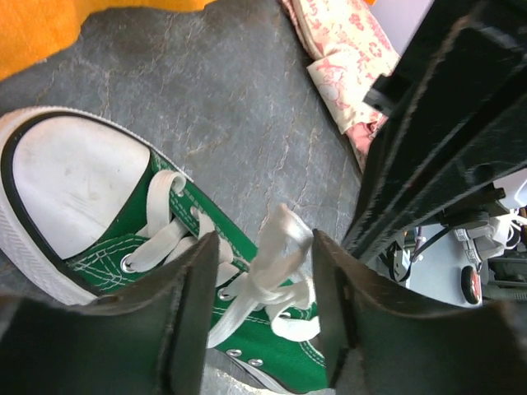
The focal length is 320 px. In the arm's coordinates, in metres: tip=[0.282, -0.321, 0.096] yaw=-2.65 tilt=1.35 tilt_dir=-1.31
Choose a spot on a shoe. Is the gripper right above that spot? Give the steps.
Shoe: at (100, 209)
Where the gripper would land: (264, 238)
Error right in the image: about -0.061 m
Error up in the image: about 0.010 m
Image right, in the arm's axes = (cos(yaw), sin(yaw)) = (cos(-2.65), sin(-2.65)) = (-0.882, -0.472)
Image up, in the arm's axes = (-sin(yaw), cos(yaw)) = (0.472, -0.882)
Move = error right * image right + error up * image up = -0.061 * (-0.882, -0.472) + 0.010 * (0.472, -0.882) = (0.059, 0.020) m
New position = tip + move = (0.282, -0.321) + (0.059, 0.020) = (0.341, -0.301) m
Distance to move = sqrt(0.059^2 + 0.020^2) = 0.062 m
Lined up (within 0.02 m)? 0.062 >= 0.02, so no
